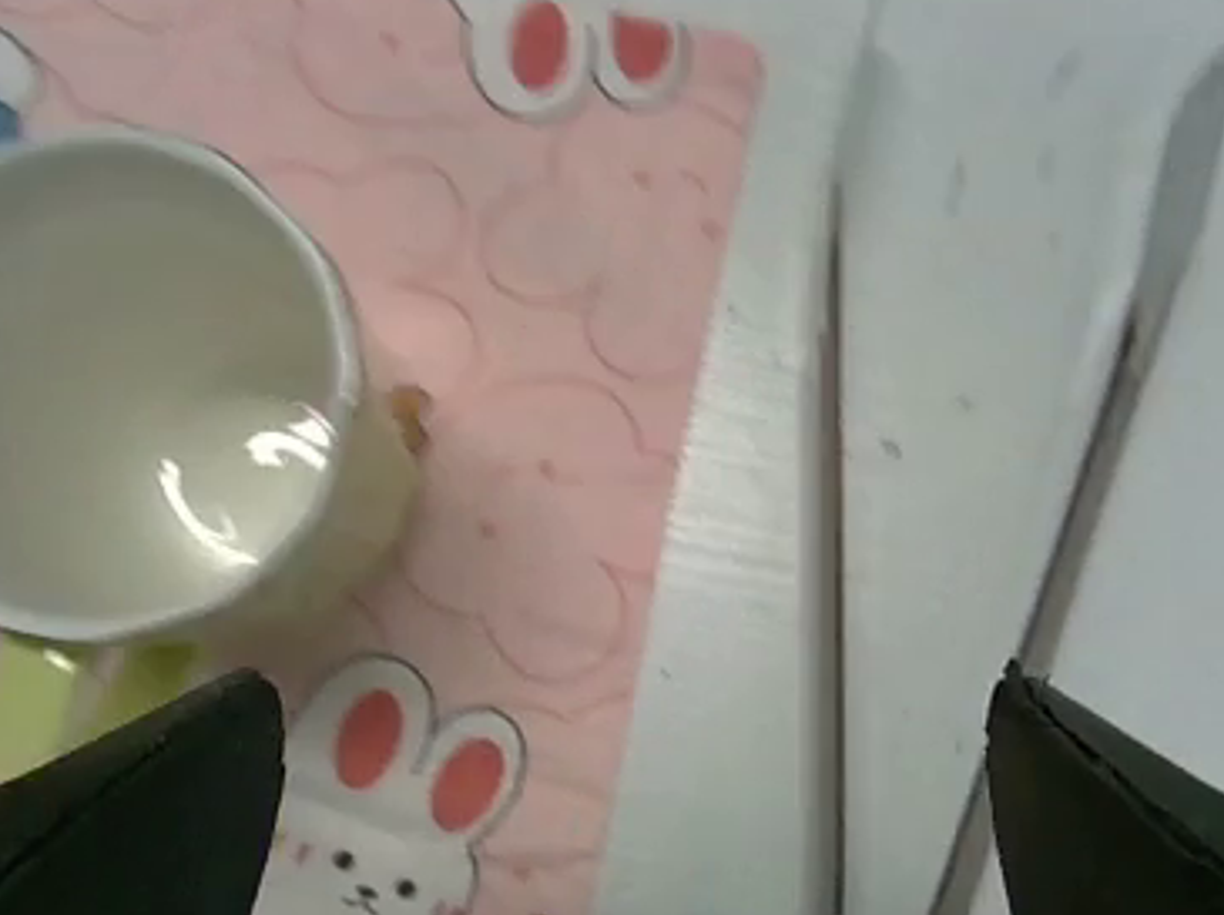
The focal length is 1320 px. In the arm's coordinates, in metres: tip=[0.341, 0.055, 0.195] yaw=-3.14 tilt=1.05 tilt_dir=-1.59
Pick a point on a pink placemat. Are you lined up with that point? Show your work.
Pink placemat: at (511, 162)
Spot straight below the gripper: (626, 746)
Offset right in the image ~ -0.033 m
Offset up in the image ~ 0.152 m
Image right, in the arm's axes = (cos(yaw), sin(yaw)) = (cos(-3.14), sin(-3.14)) = (-1.000, -0.002)
Image up, in the arm's axes = (-sin(yaw), cos(yaw)) = (0.002, -1.000)
Move = offset right * image right + offset up * image up = -0.033 * (-1.000, -0.002) + 0.152 * (0.002, -1.000) = (0.033, -0.152) m
New position = tip + move = (0.341, 0.055) + (0.033, -0.152) = (0.374, -0.097) m
Distance to move = sqrt(0.033**2 + (-0.152)**2) = 0.156 m
Lined up (within 0.02 m)? 0.156 >= 0.02, so no
